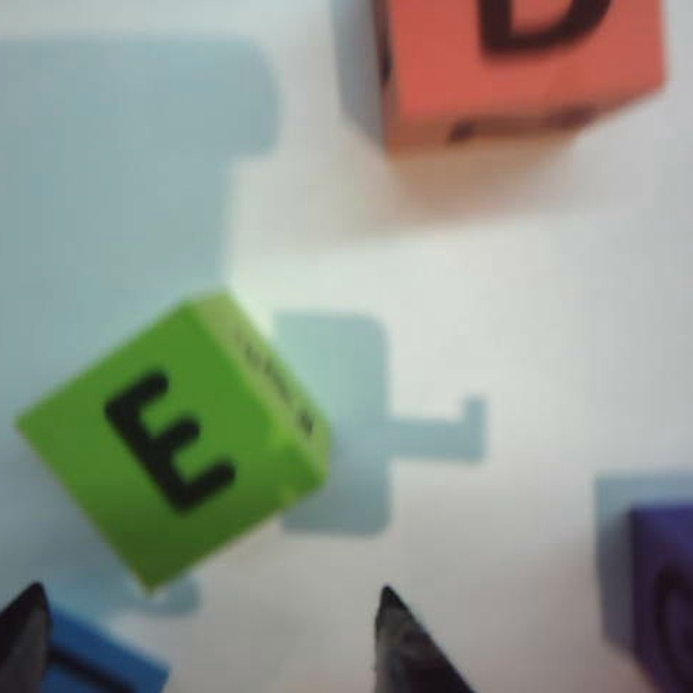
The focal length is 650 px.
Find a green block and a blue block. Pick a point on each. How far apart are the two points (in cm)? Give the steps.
Green block: pixel (189, 436), depth ≈ 13.9 cm
Blue block: pixel (90, 663), depth ≈ 18.6 cm
Gap across the image ≈ 7.8 cm
Depth gap = 18.6 − 13.9 = 4.7 cm
Straight-line distance = √(gap across the image² + depth gap²) = √(7.8² + 4.7²) = 9.1 cm
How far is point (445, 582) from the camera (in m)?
0.190
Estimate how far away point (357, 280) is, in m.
0.181
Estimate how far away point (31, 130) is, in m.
0.185
